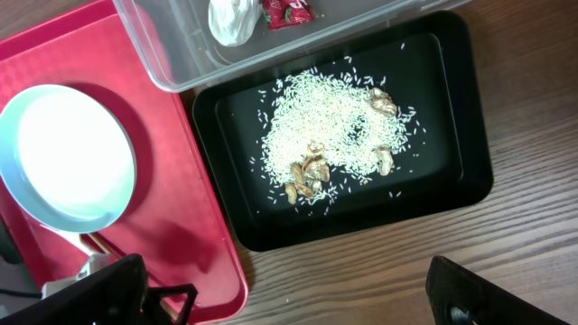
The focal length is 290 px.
### how to center the jaws on the black tray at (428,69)? left or right, up or down, how much
Right: 14.4 centimetres and up: 3.4 centimetres

### How far forward is the black tray, measured from the fingertips along where the gripper points?
Approx. 24.1 centimetres

